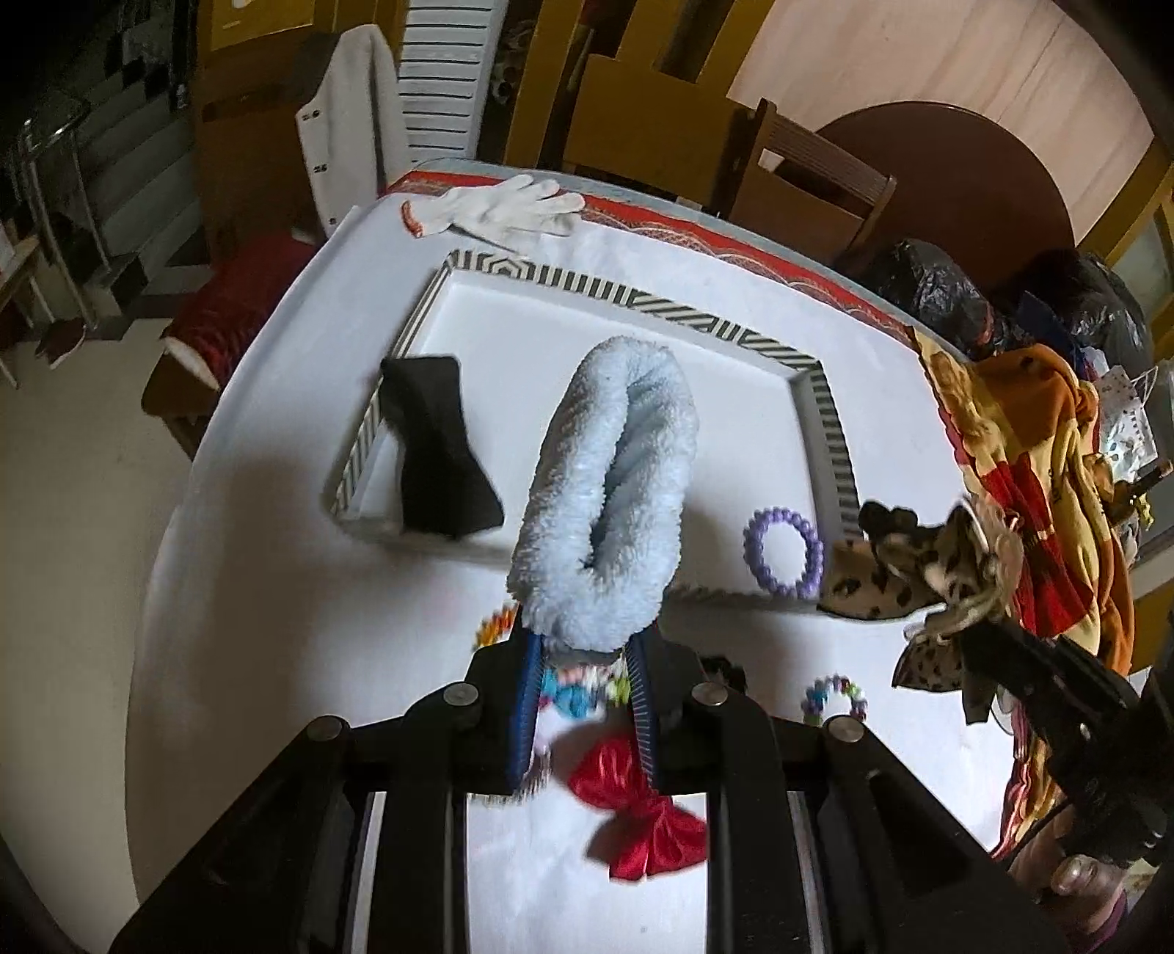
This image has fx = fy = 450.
Does the width of the fluffy light-blue scrunchie seen at (610,500) exceed 80 mm? Answer: No.
is the fluffy light-blue scrunchie seen at (610,500) down or up from the red bow seen at (637,814) in the photo? one word answer Answer: up
to bring the striped tray seen at (644,301) to the red bow seen at (637,814), closer to camera or farther from camera? Answer: closer
The striped tray seen at (644,301) is the goal; which way does the fluffy light-blue scrunchie seen at (610,500) move relative to the camera: farther or closer? Answer: farther
how far and which way, in camera directions (left/right, up/down, forward/back), is the fluffy light-blue scrunchie seen at (610,500) from the white glove seen at (499,205)? Give it in millimeters. Positive means right and down and forward. Answer: 95, 291, -283
